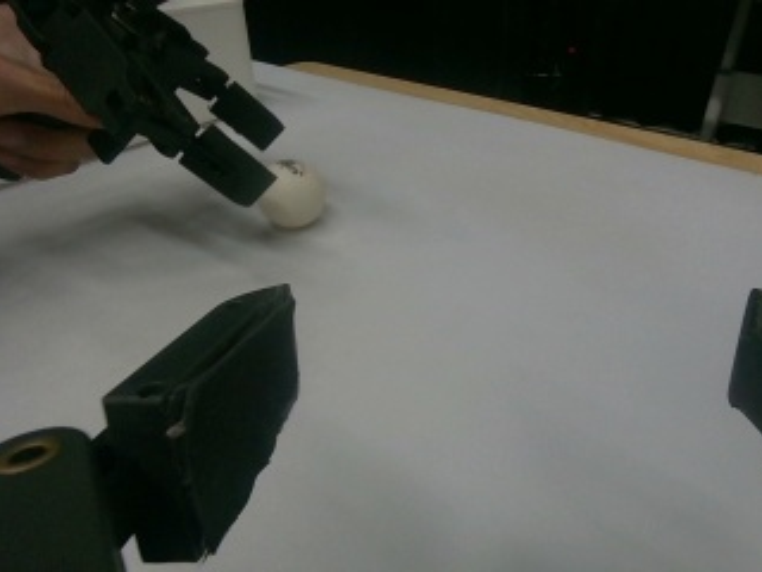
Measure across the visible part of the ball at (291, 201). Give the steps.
Physical size ≈ 3.9 cm
Edges: (282, 228), (305, 166)
Size in the image = sqrt((305 - 282)^2 + (228 - 166)^2) = 66 px
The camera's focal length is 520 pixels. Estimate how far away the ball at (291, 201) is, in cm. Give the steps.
Depth = focal length * physical size / size in the image = 520 * 3.9 / 66 = 30.7 cm
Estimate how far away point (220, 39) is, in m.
0.436
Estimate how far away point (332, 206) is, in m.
0.338
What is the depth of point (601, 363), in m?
0.224
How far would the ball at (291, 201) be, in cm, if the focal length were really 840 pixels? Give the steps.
Depth = focal length * physical size / size in the image = 840 * 3.9 / 66 = 49.6 cm
